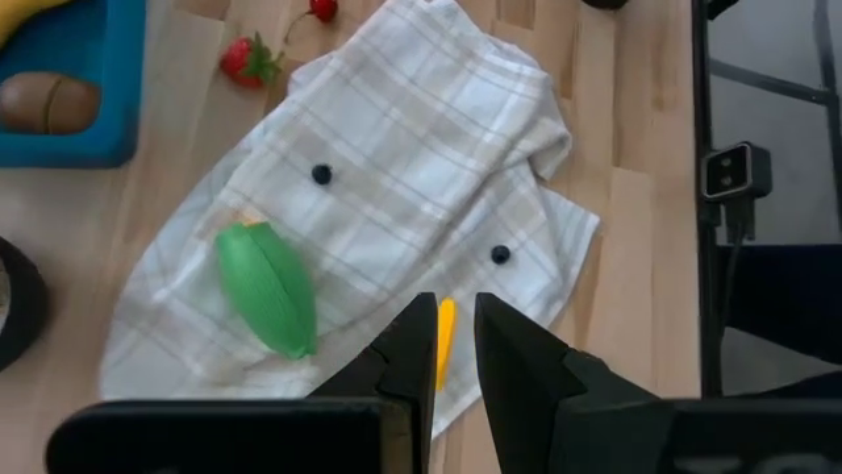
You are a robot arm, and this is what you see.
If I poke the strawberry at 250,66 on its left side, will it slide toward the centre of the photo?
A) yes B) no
A
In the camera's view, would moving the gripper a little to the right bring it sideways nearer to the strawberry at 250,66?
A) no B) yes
A
